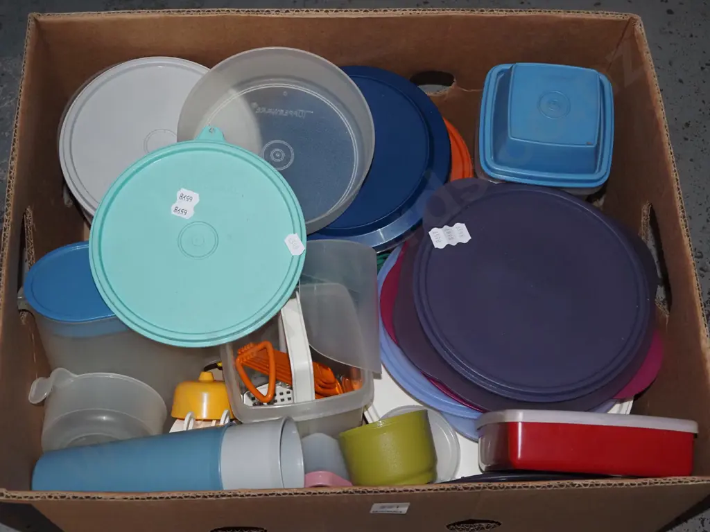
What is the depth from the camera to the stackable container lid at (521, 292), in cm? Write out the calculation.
Opposite edges: (414, 289), (657, 289)
True size across the line of sight ≈ 18.4 cm
Size in pixels = 657 − 414 = 243 px
Focal length ≈ 1030 px
Depth = focal length × true size / size in pixels = 1030 × 18.4 / 243 = 78.0 cm
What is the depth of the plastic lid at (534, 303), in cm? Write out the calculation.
Opposite edges: (415, 290), (655, 290)
True size across the line of sight ≈ 18.3 cm
Size in pixels = 655 − 415 = 240 px
Depth = focal length × true size / size in pixels = 1030 × 18.3 / 240 = 78.5 cm
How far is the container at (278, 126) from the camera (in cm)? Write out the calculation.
Opposite edges: (201, 77), (360, 189)
True size across the line of sight ≈ 15.7 cm
Size in pixels = √((360 − 201)² + (189 − 77)²) = 194 px
Depth = focal length × true size / size in pixels = 1030 × 15.7 / 194 = 83.4 cm
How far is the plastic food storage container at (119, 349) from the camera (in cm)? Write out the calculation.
Opposite edges: (26, 273), (173, 394)
True size across the line of sight ≈ 16.1 cm
Size in pixels = √((173 − 26)² + (394 − 273)²) = 190 px
Depth = focal length × true size / size in pixels = 1030 × 16.1 / 190 = 87.3 cm
